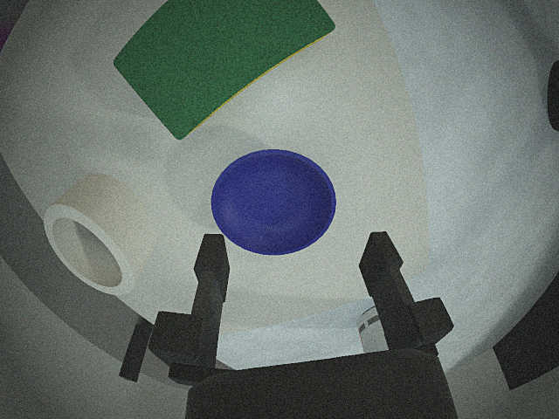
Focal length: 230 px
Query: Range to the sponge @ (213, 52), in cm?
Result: 8.2 centimeters, roughly.
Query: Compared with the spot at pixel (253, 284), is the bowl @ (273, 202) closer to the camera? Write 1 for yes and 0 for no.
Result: 1
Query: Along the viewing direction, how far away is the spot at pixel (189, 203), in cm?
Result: 16.2 centimeters or so.
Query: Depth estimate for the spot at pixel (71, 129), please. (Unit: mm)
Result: Roughly 120 millimeters.
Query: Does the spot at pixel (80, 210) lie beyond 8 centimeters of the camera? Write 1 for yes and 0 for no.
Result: 1
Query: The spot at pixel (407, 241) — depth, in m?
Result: Its depth is about 0.190 meters.
